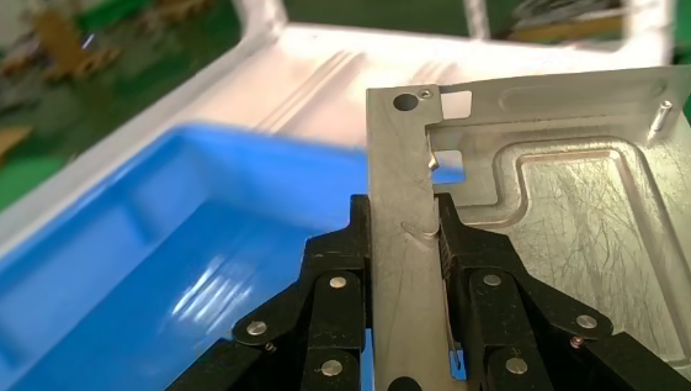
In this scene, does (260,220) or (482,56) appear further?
(482,56)

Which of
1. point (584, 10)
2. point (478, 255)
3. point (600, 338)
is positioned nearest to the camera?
point (600, 338)

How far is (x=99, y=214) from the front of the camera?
14.55 inches

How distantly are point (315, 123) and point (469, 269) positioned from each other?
1.418 ft

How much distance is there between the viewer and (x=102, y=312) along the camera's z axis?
0.371 metres

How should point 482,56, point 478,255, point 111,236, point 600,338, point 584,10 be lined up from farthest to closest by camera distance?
point 584,10, point 482,56, point 111,236, point 478,255, point 600,338

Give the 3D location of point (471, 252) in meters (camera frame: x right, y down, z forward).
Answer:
(0.031, 0.014, 0.131)

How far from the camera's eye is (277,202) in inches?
16.49

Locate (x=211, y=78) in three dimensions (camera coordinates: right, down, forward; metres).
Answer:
(-0.154, -0.135, 0.626)

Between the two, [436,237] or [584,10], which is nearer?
[436,237]

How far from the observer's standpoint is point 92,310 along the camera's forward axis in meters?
0.374

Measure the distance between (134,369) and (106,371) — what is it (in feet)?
0.059

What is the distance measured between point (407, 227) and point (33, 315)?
29.3 cm

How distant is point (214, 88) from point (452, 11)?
2872 mm

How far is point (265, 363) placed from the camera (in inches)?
4.00

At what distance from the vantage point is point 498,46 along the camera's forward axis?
0.577 m

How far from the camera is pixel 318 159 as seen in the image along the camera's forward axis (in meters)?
0.368

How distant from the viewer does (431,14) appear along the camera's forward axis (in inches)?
127.17

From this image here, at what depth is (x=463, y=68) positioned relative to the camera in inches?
22.29

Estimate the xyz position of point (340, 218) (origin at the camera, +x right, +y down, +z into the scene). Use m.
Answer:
(-0.003, 0.017, 0.400)

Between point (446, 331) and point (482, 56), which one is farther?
point (482, 56)

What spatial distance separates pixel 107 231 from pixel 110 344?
78 millimetres

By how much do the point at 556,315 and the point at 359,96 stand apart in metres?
0.475
